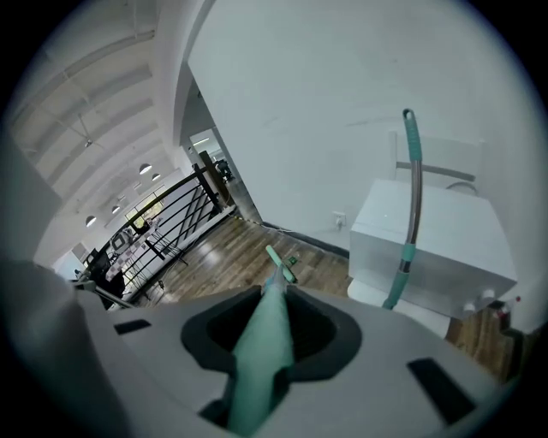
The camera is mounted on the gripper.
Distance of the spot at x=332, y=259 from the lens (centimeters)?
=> Around 95.5 centimeters.
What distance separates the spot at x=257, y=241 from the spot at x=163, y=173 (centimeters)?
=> Around 653.1 centimeters.
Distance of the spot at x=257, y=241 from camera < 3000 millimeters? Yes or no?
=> Yes.
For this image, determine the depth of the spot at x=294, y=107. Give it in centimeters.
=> Around 50.4 centimeters.
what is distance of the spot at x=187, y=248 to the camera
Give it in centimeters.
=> Around 201.3 centimeters.
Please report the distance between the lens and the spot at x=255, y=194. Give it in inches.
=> Around 53.6 inches.
